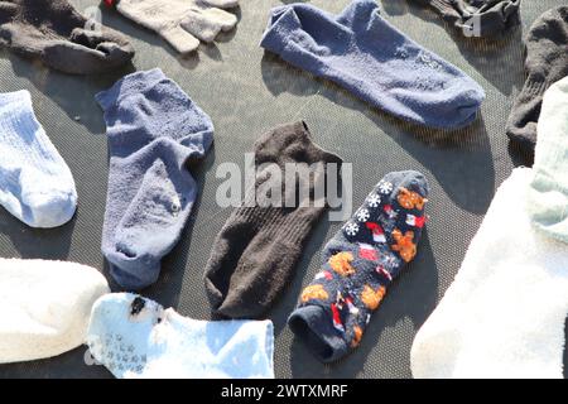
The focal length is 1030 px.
Would the sock near (x=148, y=173) go between two walls 20cm apart? True or false?
Answer:
True
Grasp planning: width of the christmas patterned sock near (x=361, y=267)? Use a full sentence.
Answer:
In reality, the christmas patterned sock near (x=361, y=267) is 5.7cm wide.
What's the grasp width for the dark brown sock near (x=263, y=234)? Use a full sentence.
Answer:
The breadth of the dark brown sock near (x=263, y=234) is about 6.3cm.
real length of the sock near (x=148, y=173)? Use a full sentence.
Answer:
The actual length of the sock near (x=148, y=173) is close to 18.6cm.
